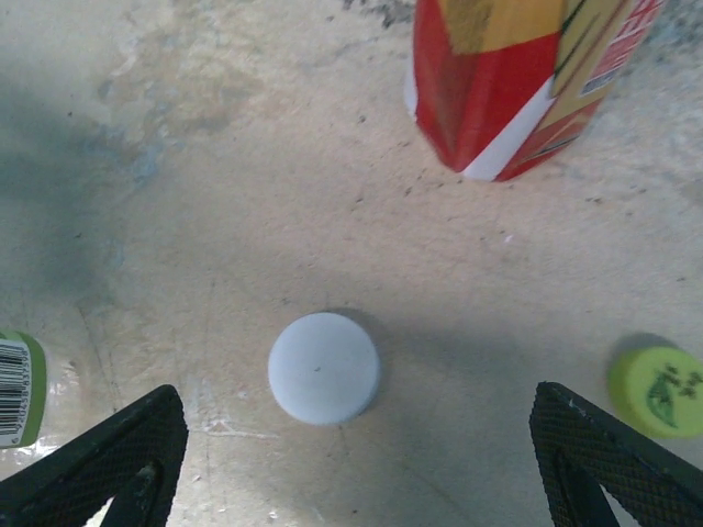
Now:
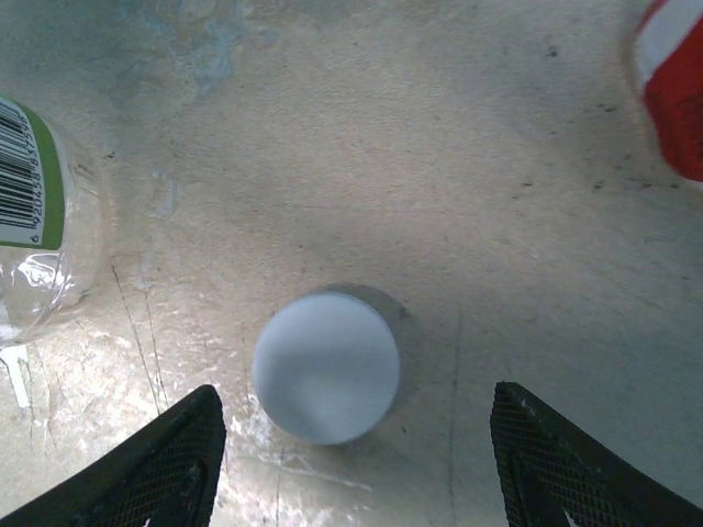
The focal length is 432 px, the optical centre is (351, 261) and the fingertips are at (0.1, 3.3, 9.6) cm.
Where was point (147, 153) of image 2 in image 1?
[103, 229]
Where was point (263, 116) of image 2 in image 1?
[178, 193]
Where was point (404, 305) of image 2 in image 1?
[286, 295]
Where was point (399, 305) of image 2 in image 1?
[282, 296]
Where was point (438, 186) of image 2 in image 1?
[299, 212]
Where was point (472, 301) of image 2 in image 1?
[334, 283]
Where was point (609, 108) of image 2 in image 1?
[405, 144]
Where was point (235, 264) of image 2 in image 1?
[165, 290]
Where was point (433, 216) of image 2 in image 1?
[298, 233]
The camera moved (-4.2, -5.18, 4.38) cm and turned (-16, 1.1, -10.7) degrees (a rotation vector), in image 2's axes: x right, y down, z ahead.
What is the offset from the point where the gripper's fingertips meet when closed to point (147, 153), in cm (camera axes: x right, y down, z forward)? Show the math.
Same point in image 1: (103, 229)
Lens distortion: small
With the camera's turn undone = (103, 229) rotated by (16, -1.1, 10.7) degrees = (95, 49)
Parallax in y = 49 − 153 = -104 px
Pixels from centre = 49 − 261 = -212 px
Depth = (focal length × move down − pixels from centre × move ahead) ÷ parallax = (432 × (-5.18) − (-212) × 4.38) ÷ (-104) = (-2237.76 − (-928.56)) ÷ (-104) = -1309.2 ÷ (-104) = 12.6 cm
Right of the camera = (x − centre x) × depth ÷ focal length = (147 − 351) × 12.6 ÷ 432 = -6.0 cm
Down from the camera = (y − centre y) × depth ÷ focal length = (153 − 261) × 12.6 ÷ 432 = -3.1 cm
Offset = (right, down, depth) − fingertips = (-6.0, -3.1, 12.6) − (0.1, 3.3, 9.6) = (-6.1, -6.4, 3.0) cm
Between the fingers? no
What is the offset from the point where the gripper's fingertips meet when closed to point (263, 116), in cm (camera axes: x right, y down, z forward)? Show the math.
Same point in image 1: (178, 193)
Lens distortion: small
With the camera's turn undone = (178, 193) rotated by (16, -1.1, 10.7) degrees = (180, 23)
Parallax in y = 23 − 116 = -93 px
Pixels from centre = 23 − 261 = -238 px
Depth = (focal length × move down − pixels from centre × move ahead) ÷ parallax = (432 × (-5.18) − (-238) × 4.38) ÷ (-93) = (-2237.76 − (-1042.44)) ÷ (-93) = -1195.32 ÷ (-93) = 12.9 cm
Right of the camera = (x − centre x) × depth ÷ focal length = (263 − 351) × 12.9 ÷ 432 = -2.6 cm
Down from the camera = (y − centre y) × depth ÷ focal length = (116 − 261) × 12.9 ÷ 432 = -4.3 cm
Offset = (right, down, depth) − fingertips = (-2.6, -4.3, 12.9) − (0.1, 3.3, 9.6) = (-2.7, -7.6, 3.3) cm
Between the fingers? no
